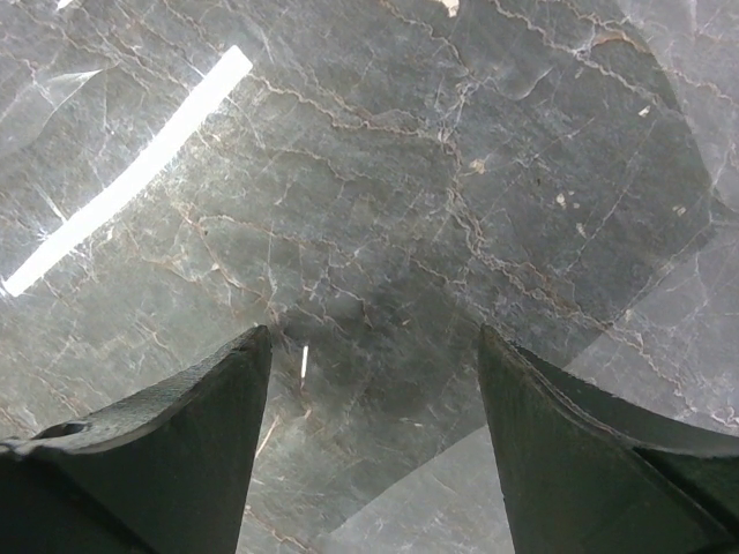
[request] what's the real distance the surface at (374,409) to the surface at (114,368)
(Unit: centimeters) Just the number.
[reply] 8.5
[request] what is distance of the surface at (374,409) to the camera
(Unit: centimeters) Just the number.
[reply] 15.9
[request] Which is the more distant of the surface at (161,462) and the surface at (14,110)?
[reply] surface at (14,110)
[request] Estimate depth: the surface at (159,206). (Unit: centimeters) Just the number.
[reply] 15.1
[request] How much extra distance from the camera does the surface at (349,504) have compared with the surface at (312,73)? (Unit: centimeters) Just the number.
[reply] 2.3
